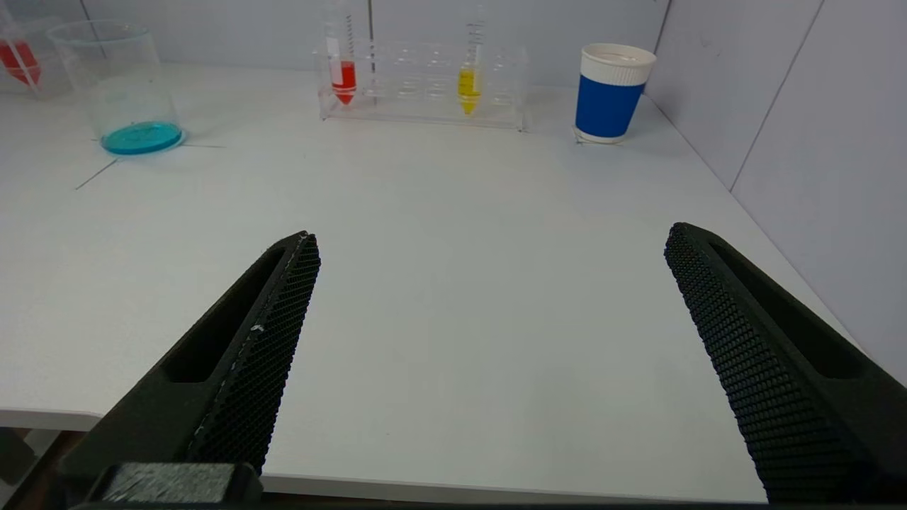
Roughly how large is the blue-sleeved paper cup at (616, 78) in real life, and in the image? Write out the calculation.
Real size ≈ 11.0 cm
Edges: (609, 142), (620, 44)
Apparent size = √((620 - 609)² + (142 - 44)²) = 99 px
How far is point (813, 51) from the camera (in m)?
0.348
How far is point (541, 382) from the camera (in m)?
0.256
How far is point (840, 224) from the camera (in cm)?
31.2
